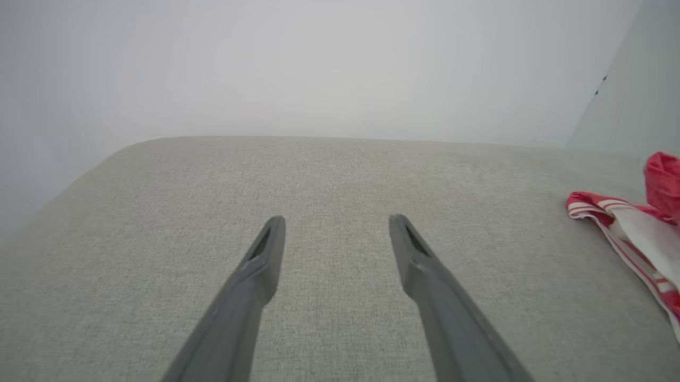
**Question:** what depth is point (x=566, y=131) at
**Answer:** 68 cm.

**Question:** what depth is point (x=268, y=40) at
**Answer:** 52 cm.

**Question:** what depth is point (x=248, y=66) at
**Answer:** 55 cm.

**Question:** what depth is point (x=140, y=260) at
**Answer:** 23 cm.

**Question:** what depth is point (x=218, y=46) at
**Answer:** 52 cm.

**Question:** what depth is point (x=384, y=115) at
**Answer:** 62 cm.

